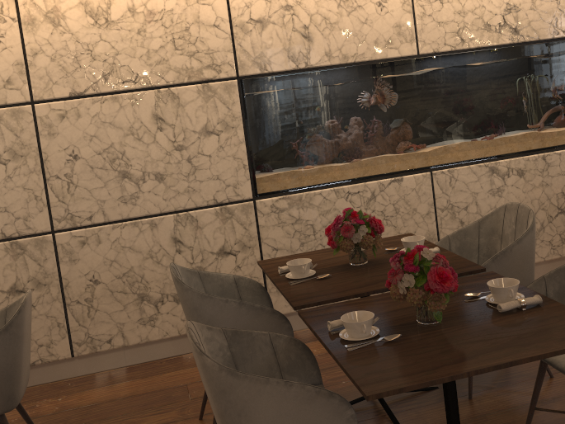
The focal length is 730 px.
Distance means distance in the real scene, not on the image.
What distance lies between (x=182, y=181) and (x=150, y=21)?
1014mm

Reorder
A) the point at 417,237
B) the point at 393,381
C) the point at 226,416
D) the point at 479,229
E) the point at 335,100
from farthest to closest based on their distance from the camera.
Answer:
the point at 335,100, the point at 479,229, the point at 417,237, the point at 226,416, the point at 393,381

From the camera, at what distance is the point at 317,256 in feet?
12.9

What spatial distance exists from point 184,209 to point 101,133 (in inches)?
27.5

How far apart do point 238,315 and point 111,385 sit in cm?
152

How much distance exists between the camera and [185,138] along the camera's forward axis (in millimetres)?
4605

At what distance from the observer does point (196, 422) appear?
3.85m

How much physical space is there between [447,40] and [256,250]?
1.92 meters

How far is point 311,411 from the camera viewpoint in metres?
2.44

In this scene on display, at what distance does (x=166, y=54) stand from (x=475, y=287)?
8.09 feet

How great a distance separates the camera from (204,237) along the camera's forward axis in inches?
186

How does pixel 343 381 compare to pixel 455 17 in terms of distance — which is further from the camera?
pixel 455 17

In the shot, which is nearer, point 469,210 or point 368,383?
point 368,383

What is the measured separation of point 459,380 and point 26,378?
212 centimetres

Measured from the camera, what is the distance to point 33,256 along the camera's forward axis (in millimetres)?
4527

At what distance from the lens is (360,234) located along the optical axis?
3.55 m

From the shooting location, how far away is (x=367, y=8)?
15.5 ft

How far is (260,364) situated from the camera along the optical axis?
2.89 meters

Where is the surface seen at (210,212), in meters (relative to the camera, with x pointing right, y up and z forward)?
(-0.46, 0.00, 4.71)

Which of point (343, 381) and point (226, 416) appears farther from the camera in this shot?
point (343, 381)

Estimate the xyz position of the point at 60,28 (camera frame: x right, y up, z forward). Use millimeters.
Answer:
(-1328, 1098, 4351)

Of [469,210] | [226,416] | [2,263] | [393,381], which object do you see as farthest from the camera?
[469,210]

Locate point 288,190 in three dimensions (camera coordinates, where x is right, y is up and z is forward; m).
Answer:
(0.04, 0.15, 4.81)
